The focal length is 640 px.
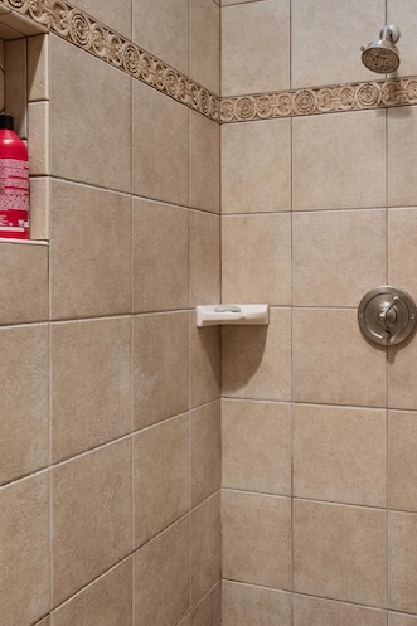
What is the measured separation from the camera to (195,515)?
1876 mm

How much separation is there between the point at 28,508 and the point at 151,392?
46 centimetres

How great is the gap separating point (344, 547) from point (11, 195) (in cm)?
135

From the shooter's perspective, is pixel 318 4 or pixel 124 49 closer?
pixel 124 49

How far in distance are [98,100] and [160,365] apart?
2.19 ft

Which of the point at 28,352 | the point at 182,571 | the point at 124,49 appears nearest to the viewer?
the point at 28,352

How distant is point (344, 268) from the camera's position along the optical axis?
1.83 metres

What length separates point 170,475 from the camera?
5.70ft

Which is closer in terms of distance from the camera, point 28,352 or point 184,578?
point 28,352

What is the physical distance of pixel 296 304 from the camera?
1.90 m

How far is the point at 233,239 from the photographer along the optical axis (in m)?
1.98

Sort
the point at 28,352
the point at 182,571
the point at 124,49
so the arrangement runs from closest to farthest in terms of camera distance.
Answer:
the point at 28,352
the point at 124,49
the point at 182,571

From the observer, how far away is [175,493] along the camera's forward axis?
5.79 feet

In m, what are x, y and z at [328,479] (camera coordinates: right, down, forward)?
(0.36, 0.49, 1.88)

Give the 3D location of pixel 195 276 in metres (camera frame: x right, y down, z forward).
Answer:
(-0.03, -0.11, 1.85)

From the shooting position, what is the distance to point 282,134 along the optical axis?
74.7 inches

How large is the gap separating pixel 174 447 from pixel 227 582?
1.92 ft

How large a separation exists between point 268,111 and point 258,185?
0.74 feet

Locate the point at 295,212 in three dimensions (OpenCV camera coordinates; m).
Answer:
(0.26, -0.30, 1.89)

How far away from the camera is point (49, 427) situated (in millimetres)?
1314

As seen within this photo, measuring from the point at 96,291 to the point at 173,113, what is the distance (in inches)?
23.1

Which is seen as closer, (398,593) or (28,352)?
(28,352)

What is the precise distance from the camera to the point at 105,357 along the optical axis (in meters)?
1.47
